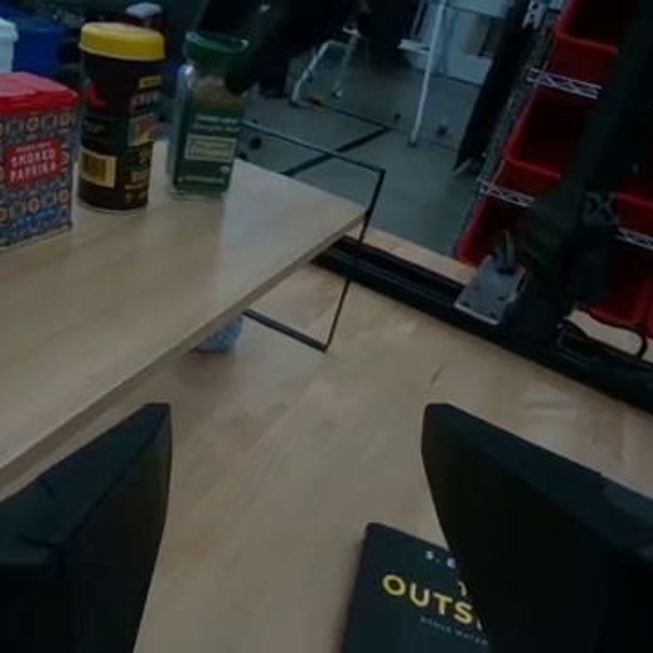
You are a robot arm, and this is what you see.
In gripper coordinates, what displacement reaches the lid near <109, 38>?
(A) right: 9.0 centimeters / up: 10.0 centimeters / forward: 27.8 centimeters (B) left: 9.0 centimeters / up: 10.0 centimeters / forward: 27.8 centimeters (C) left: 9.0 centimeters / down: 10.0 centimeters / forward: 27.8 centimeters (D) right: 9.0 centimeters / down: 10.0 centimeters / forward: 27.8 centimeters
(B)

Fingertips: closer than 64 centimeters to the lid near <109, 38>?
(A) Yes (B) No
(A)

